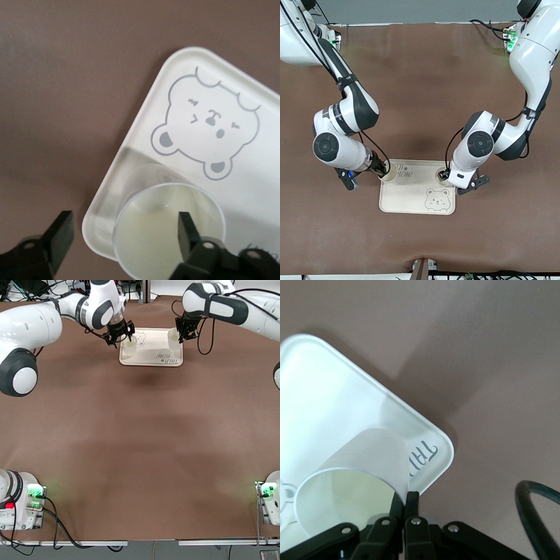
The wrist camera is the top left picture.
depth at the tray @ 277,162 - 24.0 cm.
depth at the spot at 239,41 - 21.6 cm.
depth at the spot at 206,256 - 10.3 cm.
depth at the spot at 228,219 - 24.7 cm.
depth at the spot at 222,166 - 23.2 cm.
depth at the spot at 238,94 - 22.0 cm.
